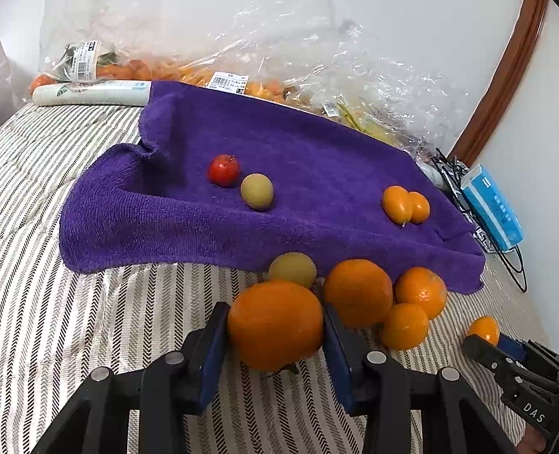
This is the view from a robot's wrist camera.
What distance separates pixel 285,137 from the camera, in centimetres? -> 28.7 cm.
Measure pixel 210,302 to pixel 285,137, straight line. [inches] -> 8.6 in.
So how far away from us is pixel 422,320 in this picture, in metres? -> 0.134 m.
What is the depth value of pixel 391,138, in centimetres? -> 35.1 cm.
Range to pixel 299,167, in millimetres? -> 252 mm.
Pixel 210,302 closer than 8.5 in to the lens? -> Yep.
